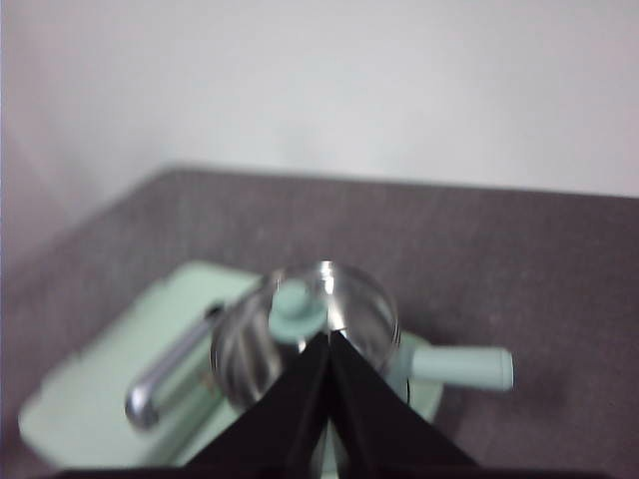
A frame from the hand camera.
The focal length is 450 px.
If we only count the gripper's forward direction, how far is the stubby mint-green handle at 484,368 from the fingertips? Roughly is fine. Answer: 7 in in the pointing direction.
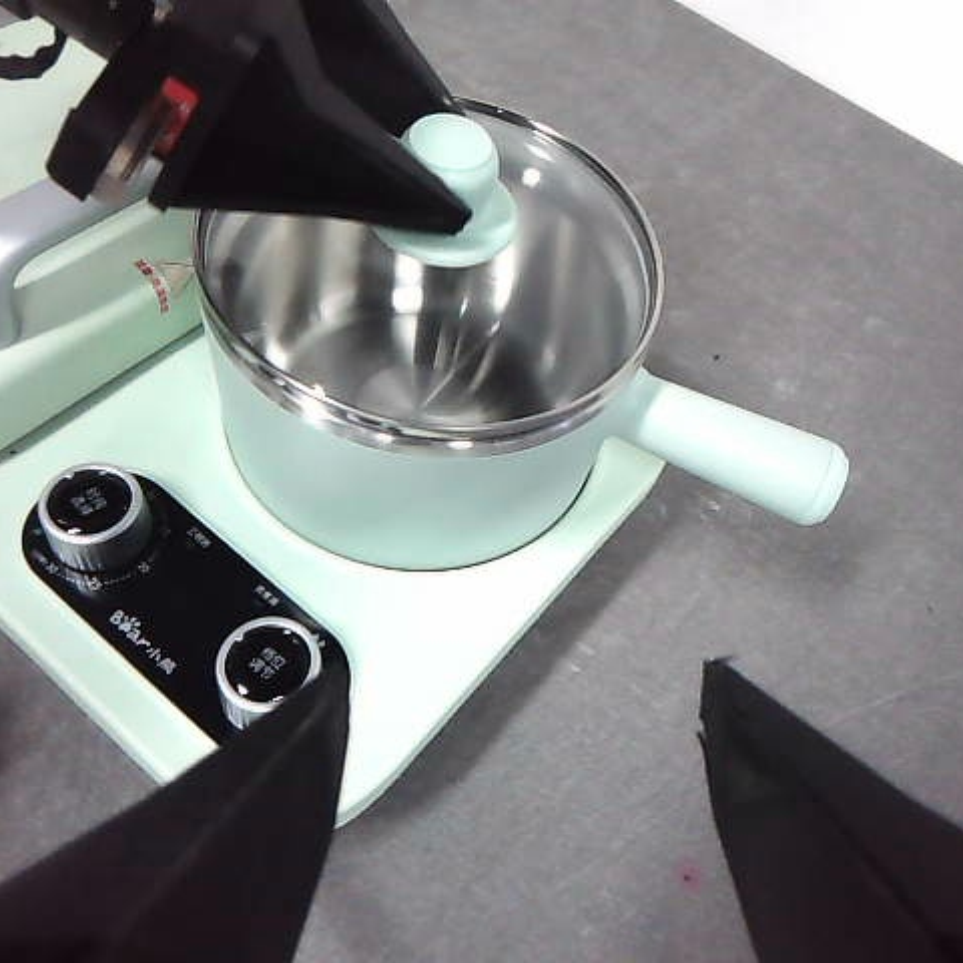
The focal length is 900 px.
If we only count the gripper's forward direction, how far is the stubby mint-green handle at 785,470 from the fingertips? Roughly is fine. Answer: 8 in in the pointing direction.
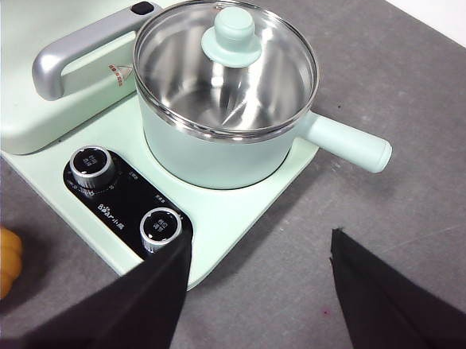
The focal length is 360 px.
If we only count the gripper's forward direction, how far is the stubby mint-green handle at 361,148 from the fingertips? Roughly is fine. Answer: 8 in in the pointing direction.
